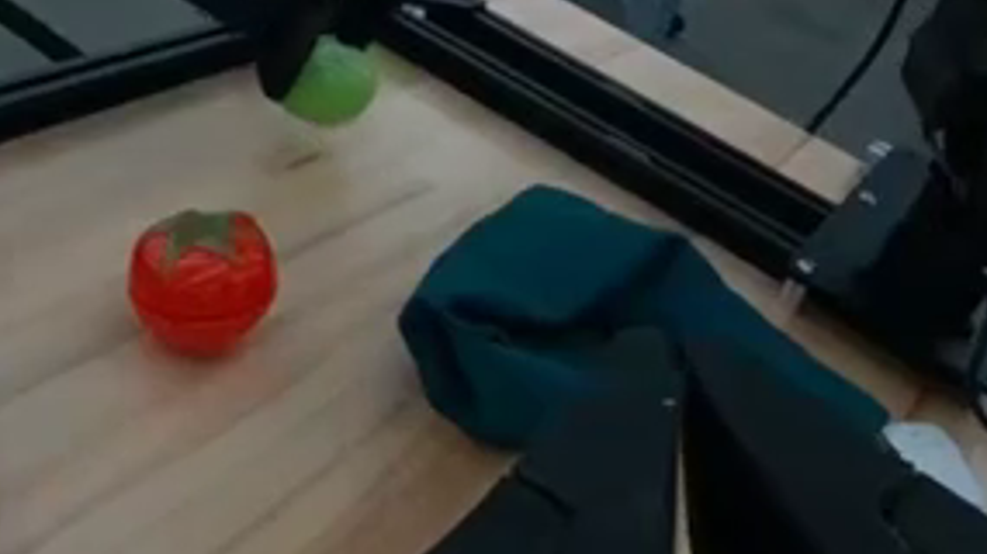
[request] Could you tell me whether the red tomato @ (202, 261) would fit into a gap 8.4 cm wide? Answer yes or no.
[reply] yes
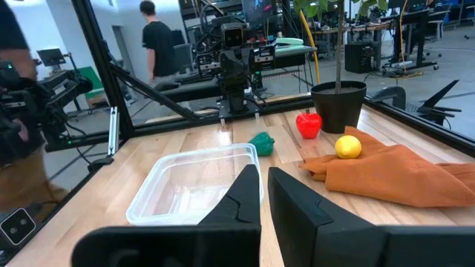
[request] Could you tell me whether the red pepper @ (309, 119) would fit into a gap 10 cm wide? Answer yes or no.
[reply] yes
